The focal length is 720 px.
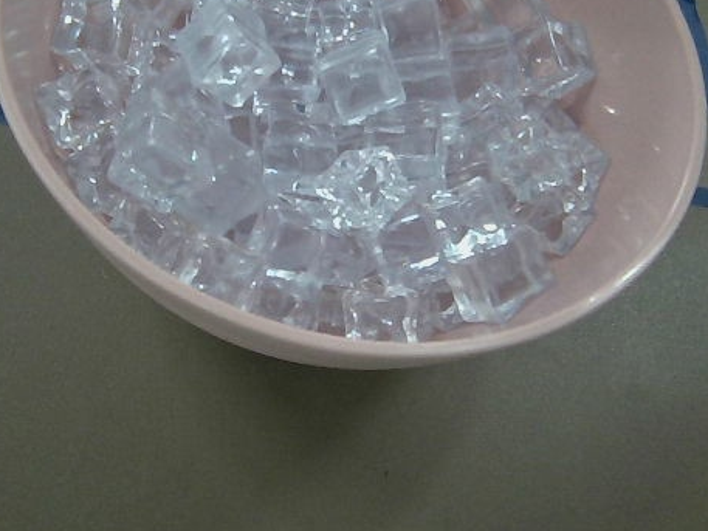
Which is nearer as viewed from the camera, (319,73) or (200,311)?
(200,311)

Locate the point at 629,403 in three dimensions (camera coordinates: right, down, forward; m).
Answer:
(0.103, 0.052, 0.282)

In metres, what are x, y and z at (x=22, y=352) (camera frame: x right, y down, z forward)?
(-0.111, 0.029, 0.237)

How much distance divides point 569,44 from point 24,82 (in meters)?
0.183

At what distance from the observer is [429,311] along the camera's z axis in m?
0.212

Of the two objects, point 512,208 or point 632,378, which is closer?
point 512,208

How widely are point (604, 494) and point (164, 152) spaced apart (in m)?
0.192

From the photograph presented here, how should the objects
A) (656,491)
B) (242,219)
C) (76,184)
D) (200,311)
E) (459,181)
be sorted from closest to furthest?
(200,311) → (76,184) → (242,219) → (459,181) → (656,491)

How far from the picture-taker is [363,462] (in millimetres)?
249

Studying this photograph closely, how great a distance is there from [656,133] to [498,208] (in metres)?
0.054

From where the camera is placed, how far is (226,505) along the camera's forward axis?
234mm

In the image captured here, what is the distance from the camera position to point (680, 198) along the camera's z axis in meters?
0.199

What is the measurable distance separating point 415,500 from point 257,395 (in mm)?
64

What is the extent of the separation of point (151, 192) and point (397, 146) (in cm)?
7.9

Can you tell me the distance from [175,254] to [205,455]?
0.265ft

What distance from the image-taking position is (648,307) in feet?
0.988

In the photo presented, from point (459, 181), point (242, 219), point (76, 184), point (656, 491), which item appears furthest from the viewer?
point (656, 491)

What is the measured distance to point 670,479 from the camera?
273 mm

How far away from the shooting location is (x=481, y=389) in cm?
27.0

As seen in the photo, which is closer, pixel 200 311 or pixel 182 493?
pixel 200 311

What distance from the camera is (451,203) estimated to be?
0.222 m

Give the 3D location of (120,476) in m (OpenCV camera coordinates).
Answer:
(-0.075, 0.067, 0.229)

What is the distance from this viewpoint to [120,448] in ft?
0.763
